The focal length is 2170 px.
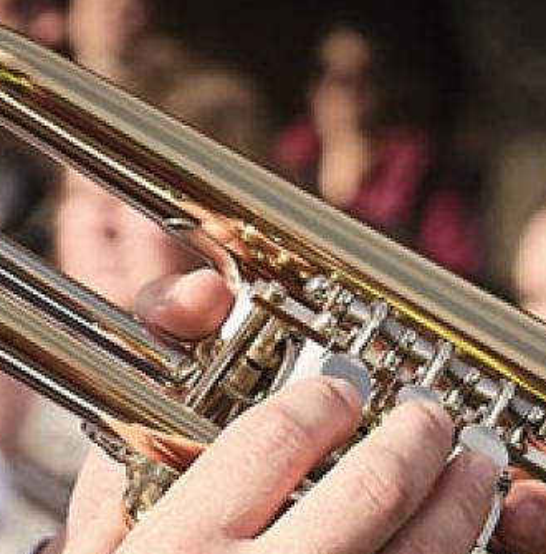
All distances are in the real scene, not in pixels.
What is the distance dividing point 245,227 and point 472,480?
35 cm

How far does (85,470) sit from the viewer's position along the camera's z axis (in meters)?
1.87

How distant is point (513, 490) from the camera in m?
1.84

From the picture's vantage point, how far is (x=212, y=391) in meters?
1.76

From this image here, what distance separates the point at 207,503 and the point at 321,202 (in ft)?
1.35

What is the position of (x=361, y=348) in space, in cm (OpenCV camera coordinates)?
(7, 6, 173)

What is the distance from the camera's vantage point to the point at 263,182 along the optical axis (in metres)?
1.78

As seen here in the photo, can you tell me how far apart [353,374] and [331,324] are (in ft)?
0.29

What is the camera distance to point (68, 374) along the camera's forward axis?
173cm

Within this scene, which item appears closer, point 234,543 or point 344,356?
point 234,543

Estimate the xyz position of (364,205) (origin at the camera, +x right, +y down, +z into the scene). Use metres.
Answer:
(0.22, -0.17, 5.20)

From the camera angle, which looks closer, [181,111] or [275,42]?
[181,111]

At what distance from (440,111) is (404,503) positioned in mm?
5296

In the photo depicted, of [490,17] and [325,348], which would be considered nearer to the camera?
[325,348]

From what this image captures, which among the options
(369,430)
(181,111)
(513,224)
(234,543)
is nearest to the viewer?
(234,543)

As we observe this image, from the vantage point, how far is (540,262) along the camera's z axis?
3836mm

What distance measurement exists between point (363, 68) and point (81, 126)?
13.0 feet

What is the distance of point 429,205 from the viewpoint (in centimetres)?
541

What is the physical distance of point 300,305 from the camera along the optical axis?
1.79 m

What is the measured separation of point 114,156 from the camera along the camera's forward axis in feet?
5.90

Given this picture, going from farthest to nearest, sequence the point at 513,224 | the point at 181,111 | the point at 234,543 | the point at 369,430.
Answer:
the point at 513,224 → the point at 181,111 → the point at 369,430 → the point at 234,543

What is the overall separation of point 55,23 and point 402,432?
317 centimetres

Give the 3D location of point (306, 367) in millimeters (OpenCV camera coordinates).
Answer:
(27, 72, 1720)
